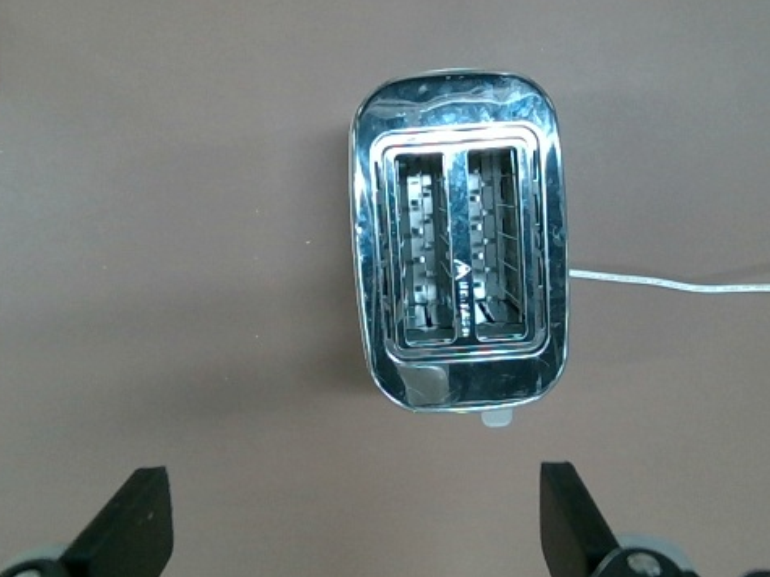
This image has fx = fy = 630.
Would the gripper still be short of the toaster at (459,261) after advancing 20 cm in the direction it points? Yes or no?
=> Yes.
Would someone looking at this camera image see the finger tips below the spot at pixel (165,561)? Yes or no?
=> No.
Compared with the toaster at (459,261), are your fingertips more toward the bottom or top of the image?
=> The fingertips are nearer the bottom of the image than the toaster at (459,261).
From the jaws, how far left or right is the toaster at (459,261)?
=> My estimate is 5.8 cm right.
